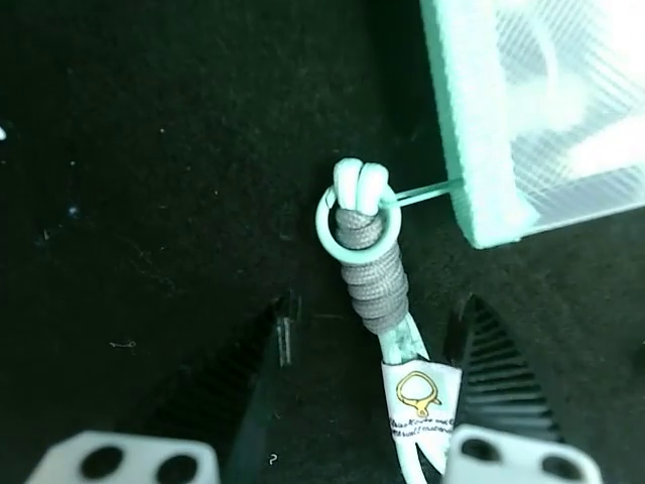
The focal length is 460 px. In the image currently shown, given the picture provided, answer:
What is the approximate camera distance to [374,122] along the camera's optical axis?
14.2 centimetres

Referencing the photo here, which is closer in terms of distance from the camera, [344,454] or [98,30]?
[98,30]

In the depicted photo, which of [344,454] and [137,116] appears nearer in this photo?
[137,116]

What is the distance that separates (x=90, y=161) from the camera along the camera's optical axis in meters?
0.144

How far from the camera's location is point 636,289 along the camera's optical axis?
168mm

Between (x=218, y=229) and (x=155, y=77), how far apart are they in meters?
0.050

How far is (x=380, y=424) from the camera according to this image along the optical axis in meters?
0.186

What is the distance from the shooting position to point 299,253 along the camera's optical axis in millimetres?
158

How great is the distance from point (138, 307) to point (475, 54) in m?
0.134

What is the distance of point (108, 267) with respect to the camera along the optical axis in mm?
157

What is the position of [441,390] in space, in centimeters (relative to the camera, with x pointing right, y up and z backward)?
(4.1, -5.0, -14.9)

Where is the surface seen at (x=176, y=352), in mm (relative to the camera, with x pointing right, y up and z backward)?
(-52, -43, -170)

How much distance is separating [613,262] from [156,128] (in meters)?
0.162

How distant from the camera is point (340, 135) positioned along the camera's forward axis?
5.65 inches

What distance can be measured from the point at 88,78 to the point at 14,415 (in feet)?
0.440

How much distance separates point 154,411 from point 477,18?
0.118 meters

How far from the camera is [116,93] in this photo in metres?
0.137

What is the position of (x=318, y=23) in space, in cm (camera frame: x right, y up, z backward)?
(0.1, 6.1, -13.2)

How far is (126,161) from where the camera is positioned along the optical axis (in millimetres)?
144
